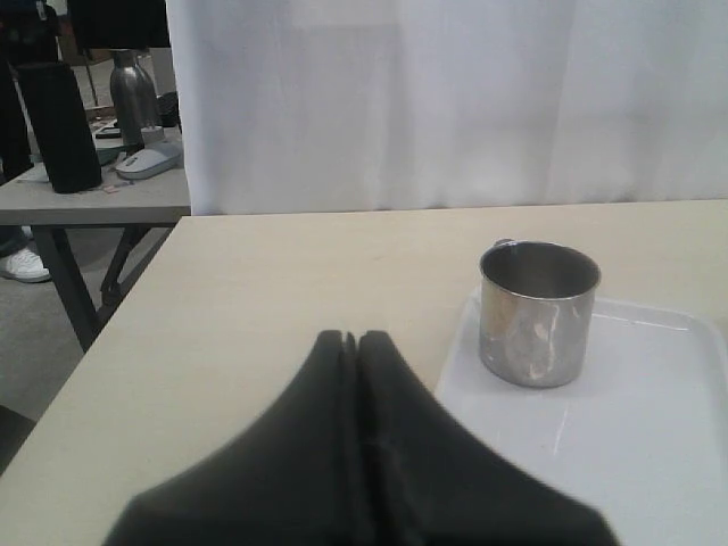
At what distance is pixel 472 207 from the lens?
2.310 feet

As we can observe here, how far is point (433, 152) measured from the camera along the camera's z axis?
0.668 m

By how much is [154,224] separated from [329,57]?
57.1 centimetres

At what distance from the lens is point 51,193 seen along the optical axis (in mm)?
1077

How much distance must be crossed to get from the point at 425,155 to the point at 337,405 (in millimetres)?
606

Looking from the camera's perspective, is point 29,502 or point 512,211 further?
point 512,211

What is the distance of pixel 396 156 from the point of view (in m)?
0.672

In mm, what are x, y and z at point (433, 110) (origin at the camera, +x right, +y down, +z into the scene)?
(83, -157, 642)

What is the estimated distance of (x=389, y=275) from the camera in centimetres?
57.1

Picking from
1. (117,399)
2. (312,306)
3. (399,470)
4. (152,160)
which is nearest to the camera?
(399,470)

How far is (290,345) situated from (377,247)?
18.7cm

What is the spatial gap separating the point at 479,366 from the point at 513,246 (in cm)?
9.9

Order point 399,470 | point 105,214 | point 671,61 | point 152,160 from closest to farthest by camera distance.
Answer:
point 399,470
point 671,61
point 105,214
point 152,160

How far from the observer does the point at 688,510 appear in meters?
0.325

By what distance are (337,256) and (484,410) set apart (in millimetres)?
261

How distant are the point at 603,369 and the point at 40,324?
5.652ft

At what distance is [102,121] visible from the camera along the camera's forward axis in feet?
4.740

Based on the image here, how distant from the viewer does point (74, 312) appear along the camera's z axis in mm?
1177

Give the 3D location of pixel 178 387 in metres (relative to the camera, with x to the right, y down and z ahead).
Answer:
(-0.143, 0.109, 0.440)

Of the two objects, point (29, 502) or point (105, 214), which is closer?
point (29, 502)

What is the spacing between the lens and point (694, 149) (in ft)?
2.157

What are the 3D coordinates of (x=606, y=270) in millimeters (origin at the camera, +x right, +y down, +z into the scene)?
(243, 22, 558)
